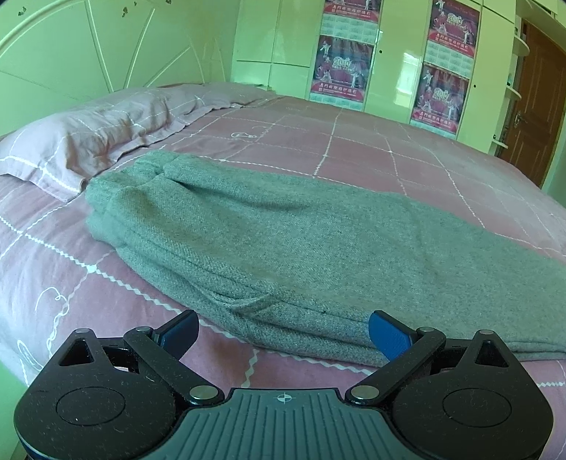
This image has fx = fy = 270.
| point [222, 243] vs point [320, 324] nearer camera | point [320, 324] |
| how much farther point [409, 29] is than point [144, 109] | 82 cm |
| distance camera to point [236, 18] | 155 cm |
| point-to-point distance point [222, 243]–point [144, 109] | 55 cm |
